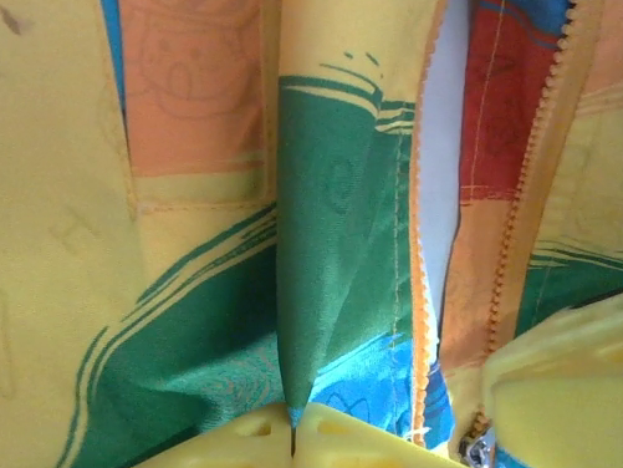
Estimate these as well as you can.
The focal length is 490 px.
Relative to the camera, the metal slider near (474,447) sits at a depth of 0.173 meters.
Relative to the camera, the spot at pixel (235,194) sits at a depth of 0.085 meters.
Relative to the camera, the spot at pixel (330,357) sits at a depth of 0.096 meters.
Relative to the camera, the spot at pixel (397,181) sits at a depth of 0.105 meters.
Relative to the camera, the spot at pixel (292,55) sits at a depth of 0.079 meters.
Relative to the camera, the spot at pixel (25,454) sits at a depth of 0.067 meters.
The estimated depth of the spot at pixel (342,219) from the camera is 0.088 meters.
